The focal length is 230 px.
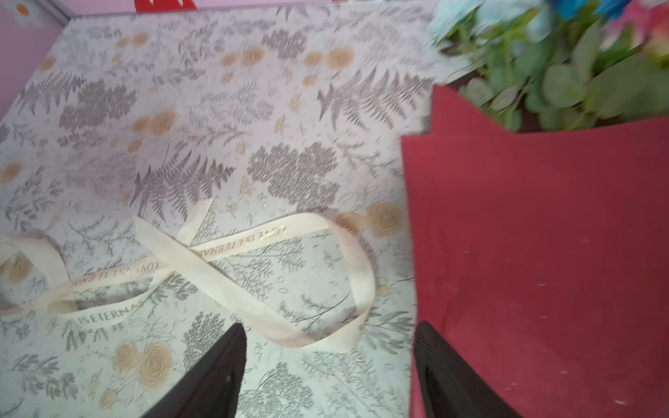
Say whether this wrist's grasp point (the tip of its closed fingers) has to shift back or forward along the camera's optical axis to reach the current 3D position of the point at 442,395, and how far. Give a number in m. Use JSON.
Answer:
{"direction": "back", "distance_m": 0.019}

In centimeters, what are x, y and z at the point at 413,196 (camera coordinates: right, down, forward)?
(7.8, -0.5, 22.2)

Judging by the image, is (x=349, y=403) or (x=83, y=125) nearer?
(x=349, y=403)

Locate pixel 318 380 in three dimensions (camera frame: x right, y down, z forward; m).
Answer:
(-0.011, 0.156, 0.221)

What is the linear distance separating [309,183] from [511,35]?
280mm

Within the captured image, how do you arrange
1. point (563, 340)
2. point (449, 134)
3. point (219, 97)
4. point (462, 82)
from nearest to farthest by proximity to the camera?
point (563, 340), point (449, 134), point (462, 82), point (219, 97)

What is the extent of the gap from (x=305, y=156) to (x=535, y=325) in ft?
0.875

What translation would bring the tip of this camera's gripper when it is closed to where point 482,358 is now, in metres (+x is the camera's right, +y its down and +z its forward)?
(0.114, 0.057, 0.080)

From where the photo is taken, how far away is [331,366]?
22.3 centimetres

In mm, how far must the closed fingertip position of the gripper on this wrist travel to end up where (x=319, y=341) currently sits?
150

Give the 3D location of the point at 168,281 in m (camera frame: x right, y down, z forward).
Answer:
(-0.193, 0.088, 0.280)

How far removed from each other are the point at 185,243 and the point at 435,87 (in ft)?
1.140

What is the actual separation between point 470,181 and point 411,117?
4.40 inches

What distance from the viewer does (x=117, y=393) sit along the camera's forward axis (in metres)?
0.248

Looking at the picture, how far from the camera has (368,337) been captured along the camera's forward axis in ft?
0.739

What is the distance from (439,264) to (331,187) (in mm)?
141

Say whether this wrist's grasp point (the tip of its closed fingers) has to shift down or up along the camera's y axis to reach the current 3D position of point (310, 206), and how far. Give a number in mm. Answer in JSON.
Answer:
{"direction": "up", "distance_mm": 47}

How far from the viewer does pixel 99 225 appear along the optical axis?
324mm

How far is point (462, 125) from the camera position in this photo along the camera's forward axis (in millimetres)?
251

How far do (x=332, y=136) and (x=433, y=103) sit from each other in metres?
0.124

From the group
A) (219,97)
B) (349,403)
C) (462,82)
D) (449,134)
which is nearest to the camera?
(349,403)

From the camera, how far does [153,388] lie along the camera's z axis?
0.800ft

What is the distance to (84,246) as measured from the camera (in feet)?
1.043

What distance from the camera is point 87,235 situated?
32.3 cm

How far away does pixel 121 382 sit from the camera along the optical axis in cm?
25.1

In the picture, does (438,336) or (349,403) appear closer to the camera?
(438,336)

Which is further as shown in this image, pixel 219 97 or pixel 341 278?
pixel 219 97
